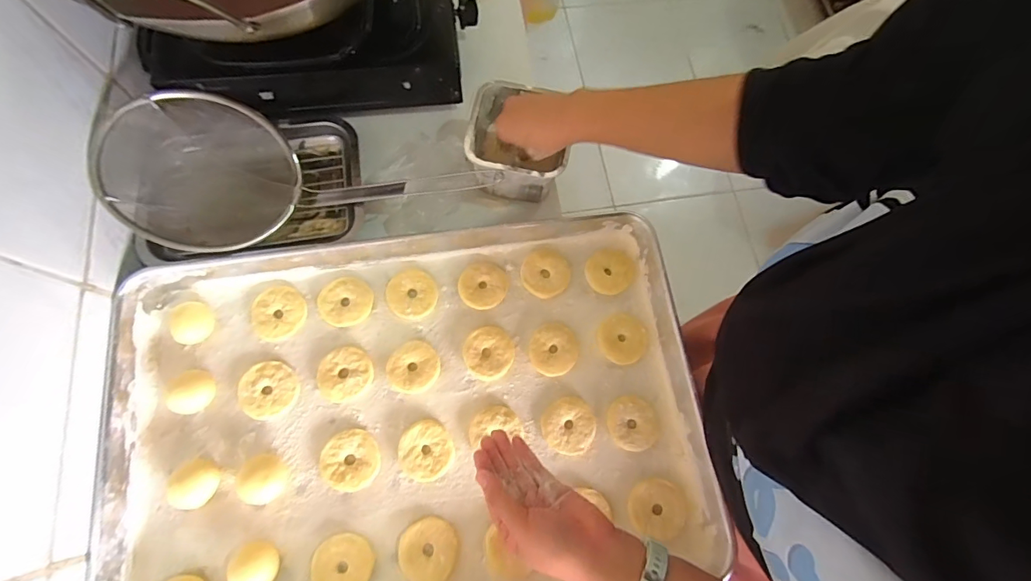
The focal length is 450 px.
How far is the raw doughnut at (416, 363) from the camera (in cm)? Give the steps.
Endpoints: (385, 367), (441, 367)
Actual span ≈ 6.4 cm
Apparent span = 441 − 385 = 56 px
Distance = focal length × actual span / apparent span = 450 × 6.4 / 56 = 51.4 cm
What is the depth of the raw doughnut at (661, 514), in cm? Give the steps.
Endpoints: (657, 478), (658, 541)
Actual span ≈ 6.8 cm
Apparent span = √((658 − 657)² + (541 − 478)²) = 63 px
Distance = focal length × actual span / apparent span = 450 × 6.8 / 63 = 48.6 cm
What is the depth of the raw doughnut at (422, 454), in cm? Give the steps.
Endpoints: (426, 419), (426, 482)
Actual span ≈ 7.0 cm
Apparent span = 482 − 419 = 63 px
Distance = focal length × actual span / apparent span = 450 × 7.0 / 63 = 50.0 cm
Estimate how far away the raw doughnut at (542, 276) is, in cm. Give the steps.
Endpoints: (519, 273), (571, 273)
Actual span ≈ 6.4 cm
Apparent span = 571 − 519 = 52 px
Distance = focal length × actual span / apparent span = 450 × 6.4 / 52 = 55.4 cm
